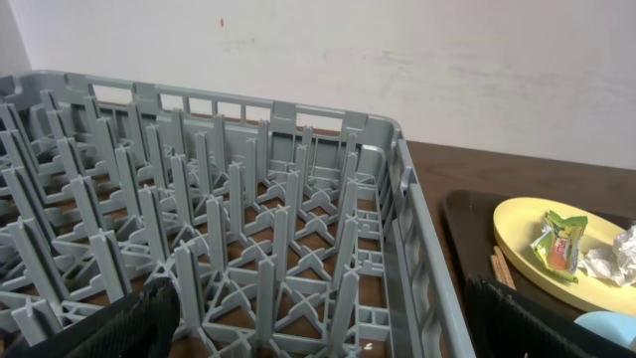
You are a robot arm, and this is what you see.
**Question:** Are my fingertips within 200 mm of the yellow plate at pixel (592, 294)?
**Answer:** No.

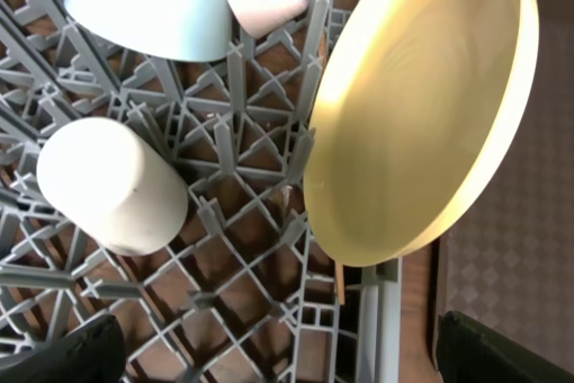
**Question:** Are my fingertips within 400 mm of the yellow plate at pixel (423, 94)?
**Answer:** Yes.

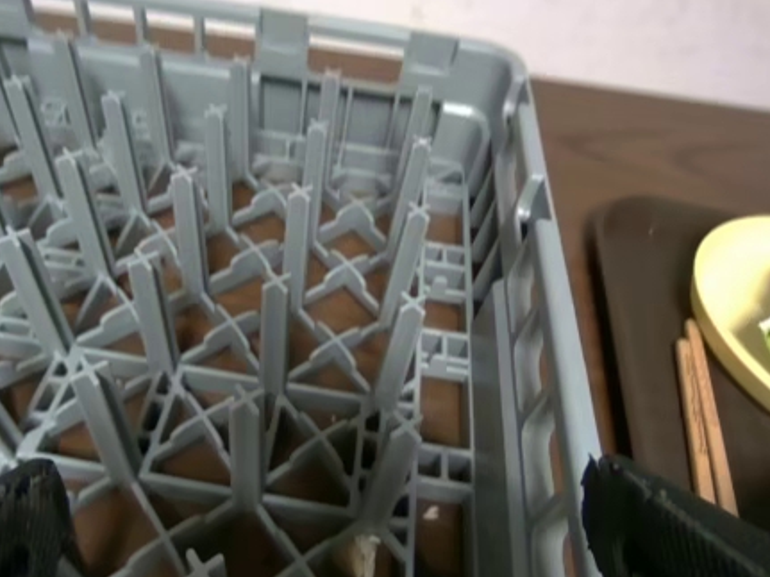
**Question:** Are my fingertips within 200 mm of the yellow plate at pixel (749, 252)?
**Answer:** No.

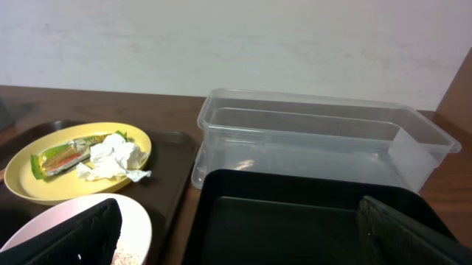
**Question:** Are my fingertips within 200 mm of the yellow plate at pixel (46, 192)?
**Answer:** No.

